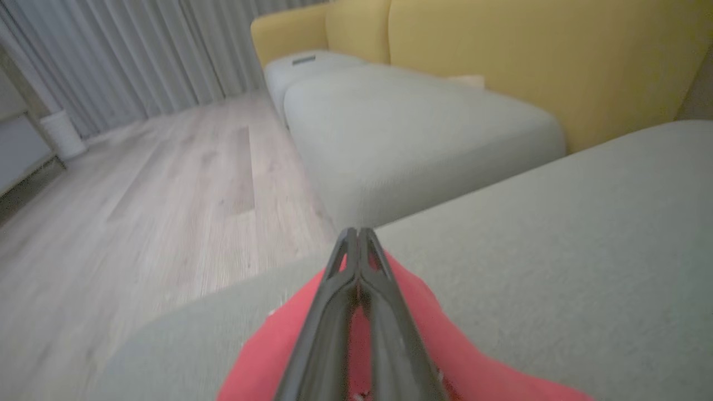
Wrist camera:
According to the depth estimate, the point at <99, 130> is 2.87 m from the camera.
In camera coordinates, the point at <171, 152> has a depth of 1.93 m.
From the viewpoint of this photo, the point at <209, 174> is 1.50 m away.
